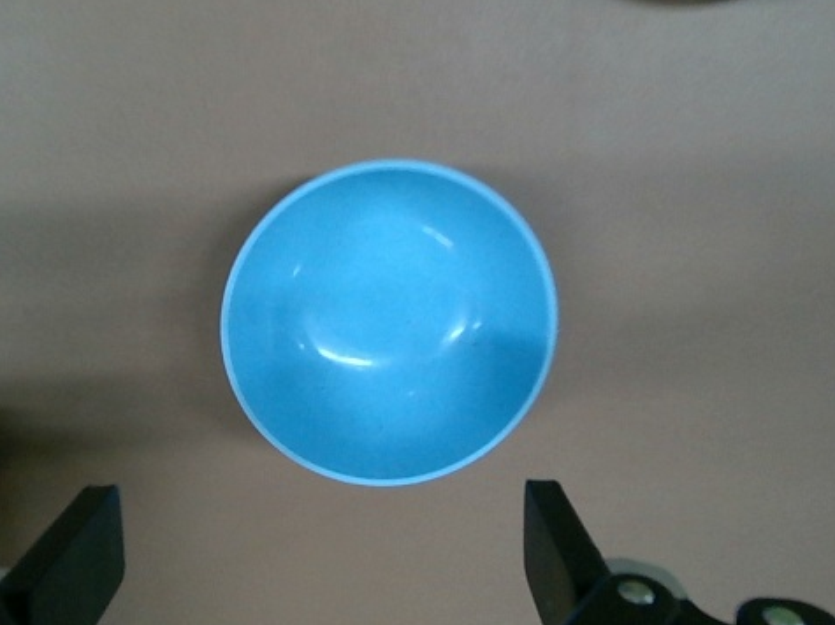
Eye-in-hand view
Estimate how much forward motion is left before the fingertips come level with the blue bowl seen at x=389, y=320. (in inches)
6.0 in
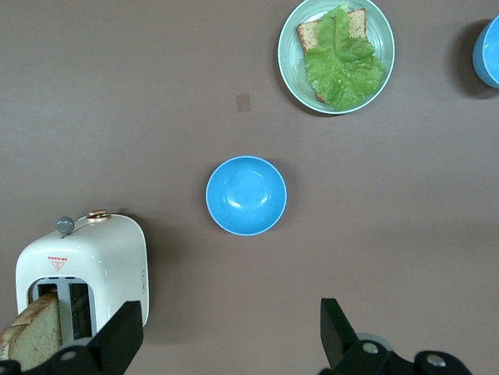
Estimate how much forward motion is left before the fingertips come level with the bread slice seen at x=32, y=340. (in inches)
7.8 in
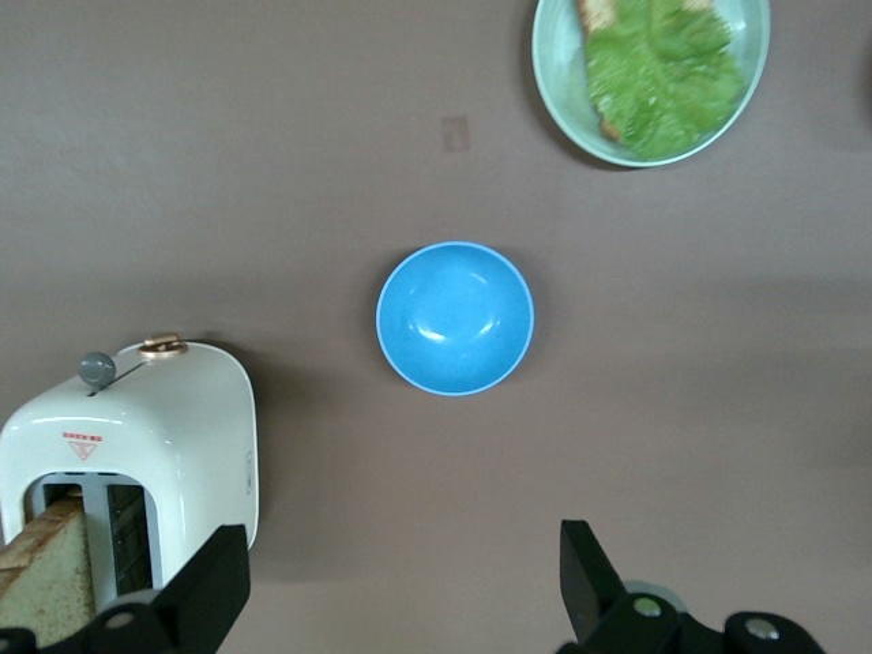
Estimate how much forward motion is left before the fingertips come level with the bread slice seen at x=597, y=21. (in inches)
11.6 in
